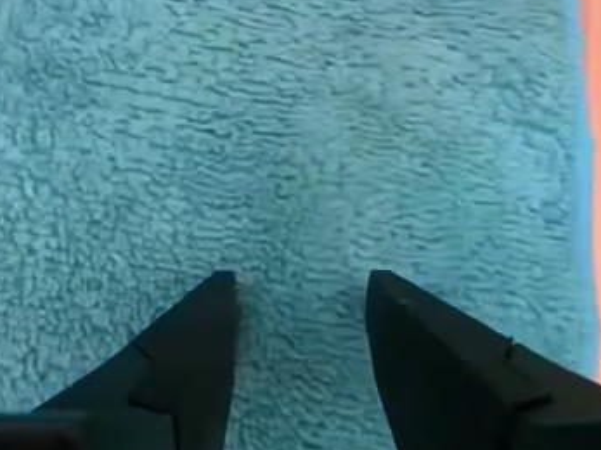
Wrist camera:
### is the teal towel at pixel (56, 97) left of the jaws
Yes

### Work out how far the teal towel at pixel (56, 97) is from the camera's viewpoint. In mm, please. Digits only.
115

